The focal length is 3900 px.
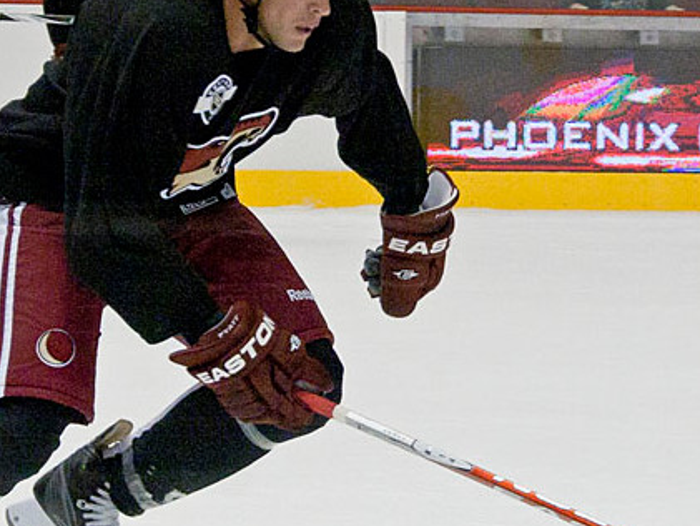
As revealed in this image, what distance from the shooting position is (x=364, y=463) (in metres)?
6.22

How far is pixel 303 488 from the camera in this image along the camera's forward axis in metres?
5.85

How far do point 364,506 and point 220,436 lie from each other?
52.2 inches

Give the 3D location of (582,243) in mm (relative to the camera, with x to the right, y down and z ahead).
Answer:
(792, -65, 13261)

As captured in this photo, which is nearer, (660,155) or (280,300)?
(280,300)

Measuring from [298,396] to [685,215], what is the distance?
38.8ft

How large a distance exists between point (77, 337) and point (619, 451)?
2566mm

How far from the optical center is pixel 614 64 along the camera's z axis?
16125 millimetres

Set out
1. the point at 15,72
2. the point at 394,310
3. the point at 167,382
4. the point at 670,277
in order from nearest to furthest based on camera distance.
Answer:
1. the point at 394,310
2. the point at 167,382
3. the point at 670,277
4. the point at 15,72

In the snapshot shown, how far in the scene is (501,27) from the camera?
16166 mm

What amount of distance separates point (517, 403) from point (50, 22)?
3.59 metres

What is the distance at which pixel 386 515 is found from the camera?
18.2ft

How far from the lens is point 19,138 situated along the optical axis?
4195 mm

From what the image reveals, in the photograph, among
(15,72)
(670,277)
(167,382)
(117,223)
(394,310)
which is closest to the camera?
(117,223)

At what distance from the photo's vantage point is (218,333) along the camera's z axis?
3794mm

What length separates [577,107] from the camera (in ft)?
52.8

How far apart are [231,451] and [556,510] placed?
527mm

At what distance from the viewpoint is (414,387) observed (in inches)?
306

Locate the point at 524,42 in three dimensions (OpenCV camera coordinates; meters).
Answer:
(0.72, -0.91, 16.15)

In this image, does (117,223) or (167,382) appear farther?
(167,382)

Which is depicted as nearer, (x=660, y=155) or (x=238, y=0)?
(x=238, y=0)

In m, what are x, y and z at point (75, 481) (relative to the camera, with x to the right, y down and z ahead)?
(-0.32, 0.25, 4.50)

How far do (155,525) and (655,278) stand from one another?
6.16m
